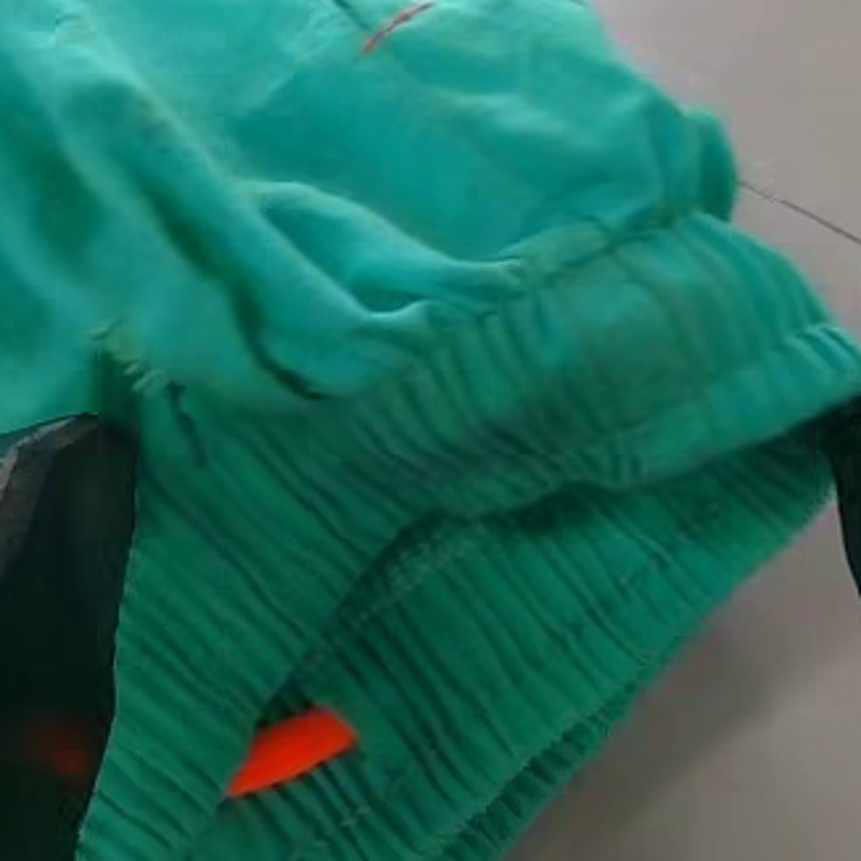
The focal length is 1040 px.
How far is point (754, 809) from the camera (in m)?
0.108
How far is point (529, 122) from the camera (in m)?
0.115
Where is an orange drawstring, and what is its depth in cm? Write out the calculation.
Position in the image: (286, 751)
Opposite edges: (238, 768), (348, 724)
Apparent size = sqrt((348 - 238)^2 + (768 - 724)^2) = 118 px
Physical size: about 1.2 cm
Depth = focal length * physical size / apparent size = 1040 * 1.2 / 118 = 10.6 cm
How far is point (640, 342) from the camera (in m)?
0.097
